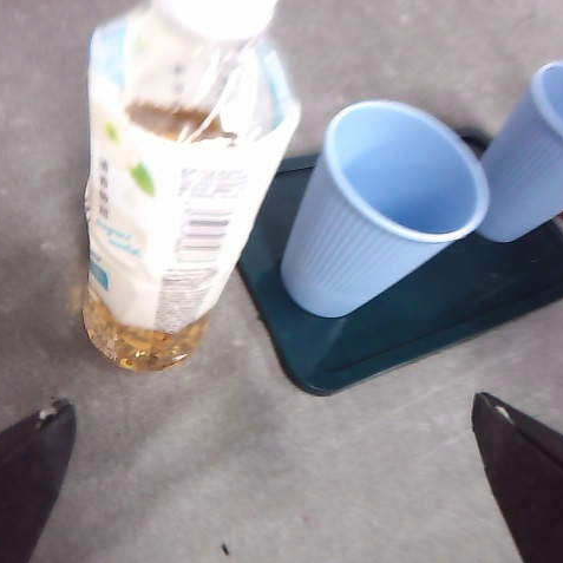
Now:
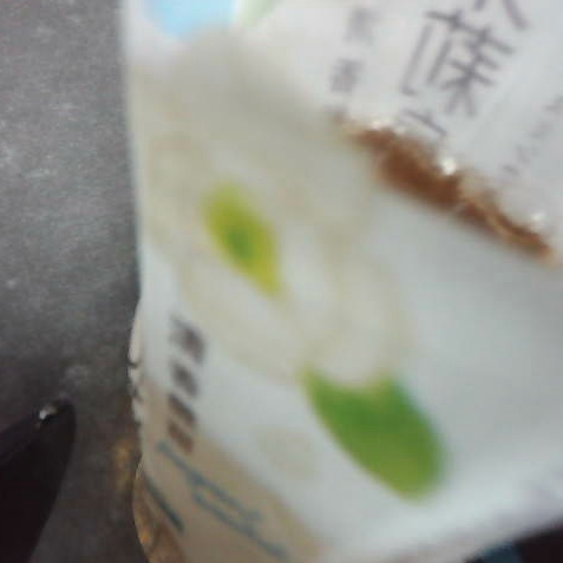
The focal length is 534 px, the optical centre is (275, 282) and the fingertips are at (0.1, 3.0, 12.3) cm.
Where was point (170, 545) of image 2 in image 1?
[101, 309]
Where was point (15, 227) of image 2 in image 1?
[5, 156]
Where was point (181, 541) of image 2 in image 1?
[106, 294]
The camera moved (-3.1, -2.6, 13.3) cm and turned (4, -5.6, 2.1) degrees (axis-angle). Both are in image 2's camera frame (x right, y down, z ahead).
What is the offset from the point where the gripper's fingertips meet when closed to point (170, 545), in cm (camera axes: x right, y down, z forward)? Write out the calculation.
Match in image 1: (101, 309)
Lens distortion: small
Without the rotation = (101, 309) rotated by (-4, 5.6, -2.1) degrees = (158, 351)
Disparity in y = 351 - 545 = -194 px
Pixels from centre = 351 - 282 = 69 px
Depth = (focal length * move down - pixels from centre * move ahead) / disparity = (534 * (-2.6) - 69 * 13.3) / (-194) = (-1388.4 - 917.7) / (-194) = -2306.1 / (-194) = 11.9 cm
Right of the camera = (x - centre x) * depth / focal length = (170 - 275) * 11.9 / 534 = -2.3 cm
Down from the camera = (y - centre y) * depth / focal length = (545 - 282) * 11.9 / 534 = 5.9 cm
From the fingertips = (right, down, depth) - fingertips = (-2.3, 5.9, 11.9) - (0.1, 3.0, 12.3) = (-2.4, 2.9, -0.4) cm
Between the fingers? no
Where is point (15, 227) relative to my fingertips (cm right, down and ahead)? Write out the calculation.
Match in image 1: (5, 156)
Lens distortion: small
Without the rotation = (5, 156) rotated by (-4, 5.6, -2.1) degrees = (67, 208)
Disparity in x = 67 - 15 = 52 px
Pixels from centre = 67 - 275 = -208 px
Depth = (focal length * move right - pixels from centre * move ahead) / disparity = (534 * (-3.1) - (-208) * 13.3) / 52 = (-1655.4 - (-2766.4)) / 52 = 1111 / 52 = 21.4 cm
Right of the camera = (x - centre x) * depth / focal length = (15 - 275) * 21.4 / 534 = -10.4 cm
Down from the camera = (y - centre y) * depth / focal length = (227 - 282) * 21.4 / 534 = -2.2 cm
From the fingertips = (right, down, depth) - fingertips = (-10.4, -2.2, 21.4) - (0.1, 3.0, 12.3) = (-10.5, -5.2, 9.1) cm
Between the fingers? no
